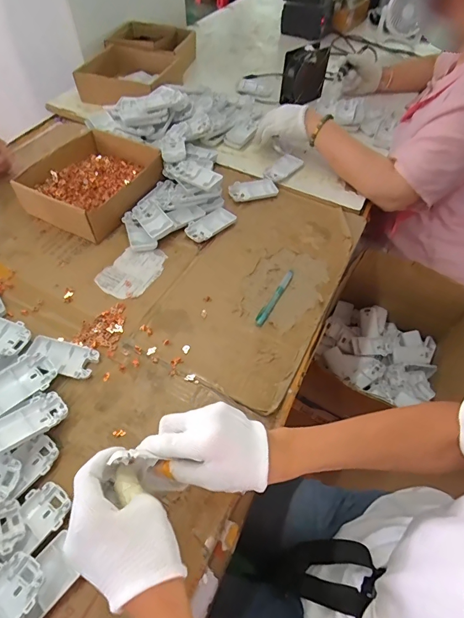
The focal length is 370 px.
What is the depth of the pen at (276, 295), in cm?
60.1
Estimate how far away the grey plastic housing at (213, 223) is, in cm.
68.5
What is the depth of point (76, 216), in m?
0.679
